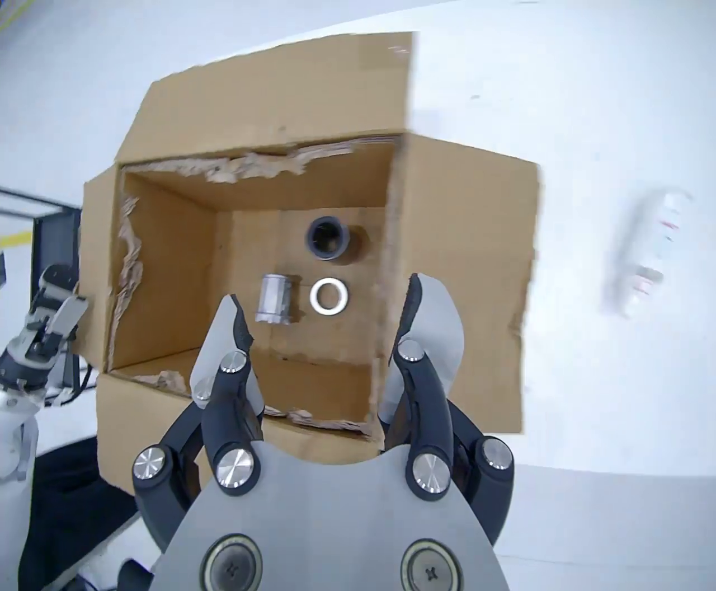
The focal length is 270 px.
(1) From the camera's point of view, which is nearer: the box @ [463, 253] or the metal cylinder @ [274, 300]?
Solution: The box is closer to the camera.
(2) Which sits in front relative to the camera, the point at [495, 180] or the point at [119, 295]?
Solution: The point at [495, 180], by the look of it.
(3) How far away from the viewer does the point at [216, 107] sit in centimeters?
Solution: 25.1 cm or so.
